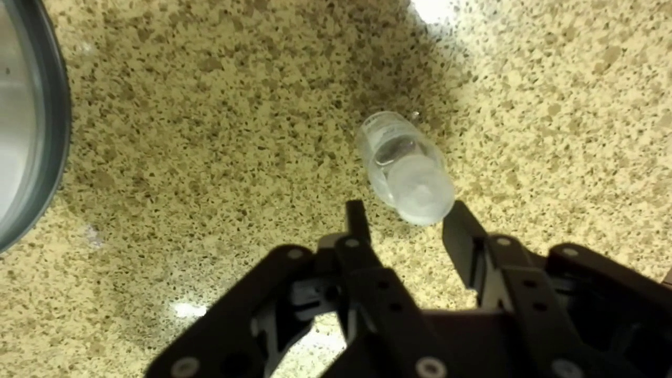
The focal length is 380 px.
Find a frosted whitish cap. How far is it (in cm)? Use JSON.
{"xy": [418, 180], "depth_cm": 14.2}
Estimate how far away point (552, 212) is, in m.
0.259
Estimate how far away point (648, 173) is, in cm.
25.2
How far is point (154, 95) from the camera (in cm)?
22.4
